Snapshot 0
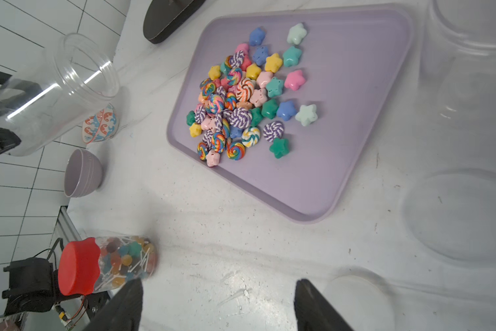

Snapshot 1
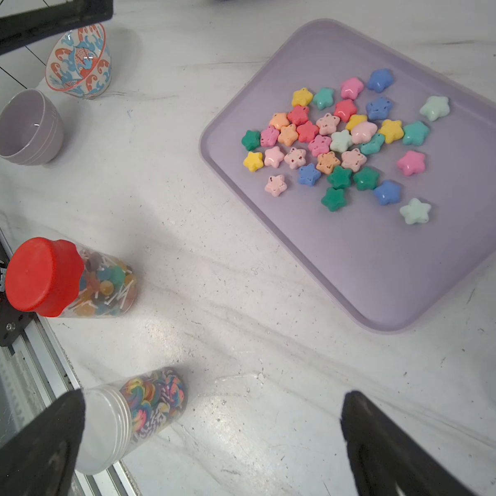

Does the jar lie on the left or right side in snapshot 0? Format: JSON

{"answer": "left"}

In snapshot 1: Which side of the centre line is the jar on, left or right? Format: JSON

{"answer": "left"}

